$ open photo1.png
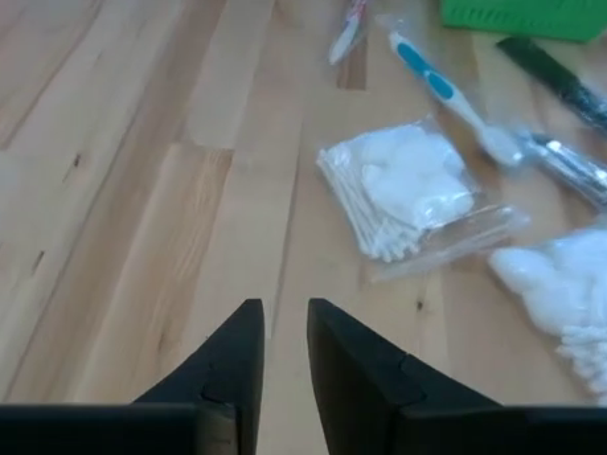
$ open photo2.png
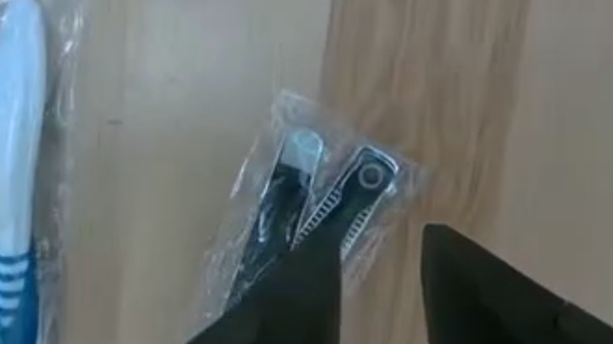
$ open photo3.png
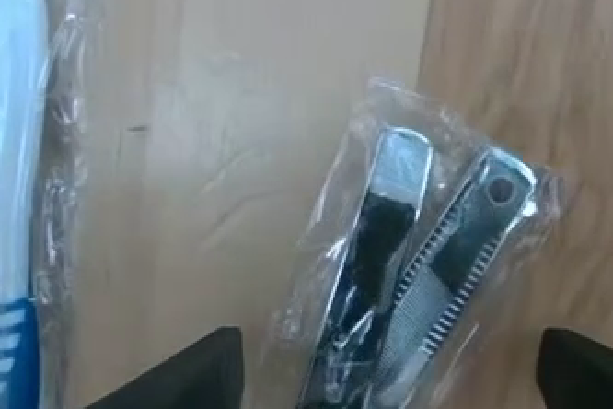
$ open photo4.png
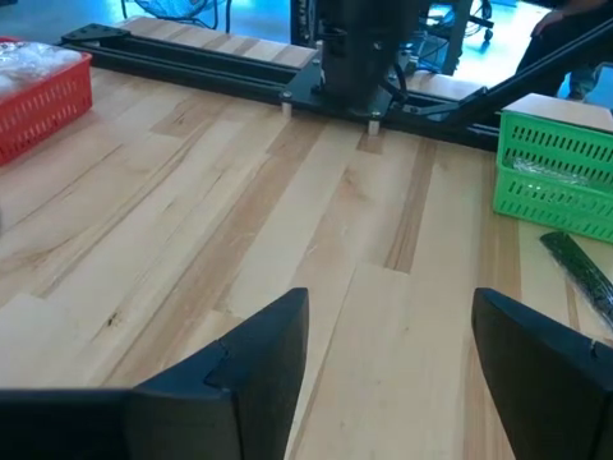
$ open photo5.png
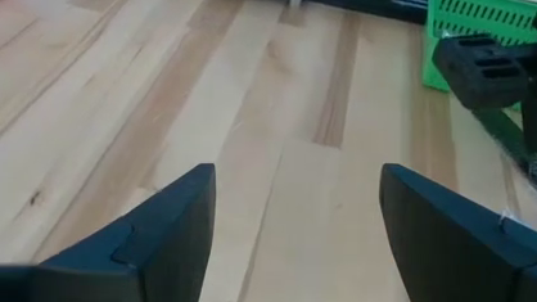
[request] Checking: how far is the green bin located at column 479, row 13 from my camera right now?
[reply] It's roughly 42.7 cm from the lens.
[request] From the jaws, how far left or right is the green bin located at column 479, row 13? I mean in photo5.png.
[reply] 20.8 cm right, approximately.
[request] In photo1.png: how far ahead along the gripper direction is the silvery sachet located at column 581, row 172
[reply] 17.7 cm.
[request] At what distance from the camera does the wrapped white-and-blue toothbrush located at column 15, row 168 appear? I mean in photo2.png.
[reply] The wrapped white-and-blue toothbrush located at column 15, row 168 sits about 14.2 cm away.
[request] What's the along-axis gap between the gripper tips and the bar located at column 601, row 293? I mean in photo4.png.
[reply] 20.6 cm ahead.
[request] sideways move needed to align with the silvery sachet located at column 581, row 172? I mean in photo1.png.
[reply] Best guess: 20.2 cm right.
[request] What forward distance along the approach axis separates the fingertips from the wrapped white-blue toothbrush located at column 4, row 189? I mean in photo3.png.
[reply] The wrapped white-blue toothbrush located at column 4, row 189 is 0.6 cm ahead.
